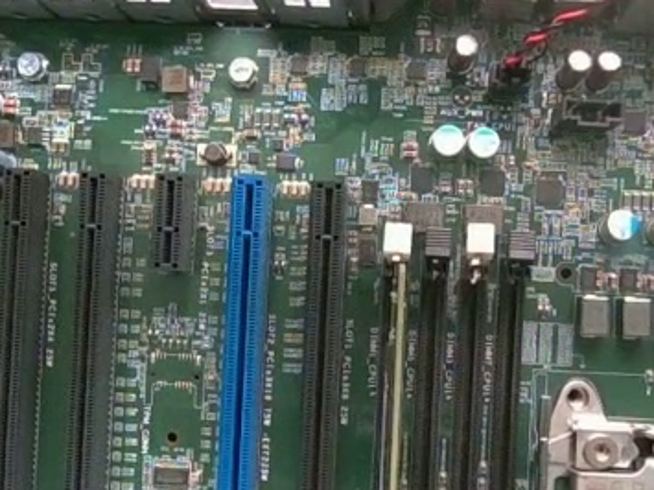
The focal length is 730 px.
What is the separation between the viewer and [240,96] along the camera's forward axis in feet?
0.655

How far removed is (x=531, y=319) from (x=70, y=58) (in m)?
0.144

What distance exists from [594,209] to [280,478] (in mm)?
109

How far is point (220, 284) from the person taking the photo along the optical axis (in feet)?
0.647

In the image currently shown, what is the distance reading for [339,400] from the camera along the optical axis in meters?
0.191

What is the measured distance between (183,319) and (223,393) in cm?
2.4

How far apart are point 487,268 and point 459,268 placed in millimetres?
13

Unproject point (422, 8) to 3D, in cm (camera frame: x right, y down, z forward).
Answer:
(2.6, -6.4, 19.6)

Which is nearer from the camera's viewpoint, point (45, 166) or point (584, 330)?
point (584, 330)

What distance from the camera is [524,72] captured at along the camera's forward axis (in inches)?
6.97

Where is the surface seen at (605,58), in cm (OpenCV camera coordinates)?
(7.0, -4.7, 17.8)

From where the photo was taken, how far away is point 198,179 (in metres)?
0.199

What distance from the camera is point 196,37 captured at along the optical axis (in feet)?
0.662

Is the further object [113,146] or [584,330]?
[113,146]

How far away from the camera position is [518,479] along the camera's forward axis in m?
0.184

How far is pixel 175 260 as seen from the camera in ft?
0.621

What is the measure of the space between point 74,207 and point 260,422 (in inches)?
3.06

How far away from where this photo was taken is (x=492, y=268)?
7.33 inches

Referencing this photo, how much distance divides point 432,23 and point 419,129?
2.9cm

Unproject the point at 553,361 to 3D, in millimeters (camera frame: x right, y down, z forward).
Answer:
(60, 31, 186)
